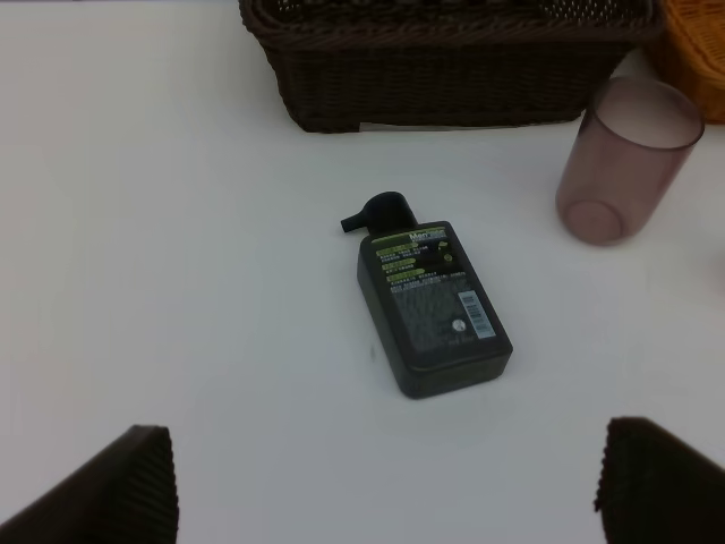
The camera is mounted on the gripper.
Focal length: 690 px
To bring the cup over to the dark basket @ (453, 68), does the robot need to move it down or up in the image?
Up
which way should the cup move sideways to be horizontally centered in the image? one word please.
Left
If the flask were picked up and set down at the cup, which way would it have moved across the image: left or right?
Right
